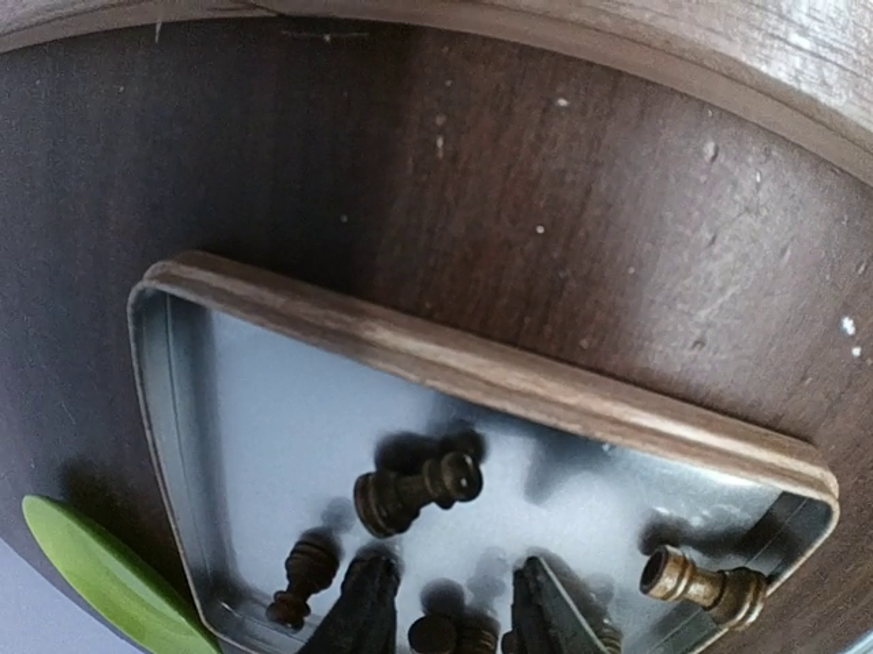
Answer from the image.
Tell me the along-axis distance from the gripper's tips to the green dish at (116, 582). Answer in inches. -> It's 2.4 in.
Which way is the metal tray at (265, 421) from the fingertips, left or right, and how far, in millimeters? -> Should be 49 mm left.
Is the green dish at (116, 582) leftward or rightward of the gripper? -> From what I can see, left.
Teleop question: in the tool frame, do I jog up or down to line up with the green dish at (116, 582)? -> It's down.
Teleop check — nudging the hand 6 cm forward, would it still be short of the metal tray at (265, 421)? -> Nope.
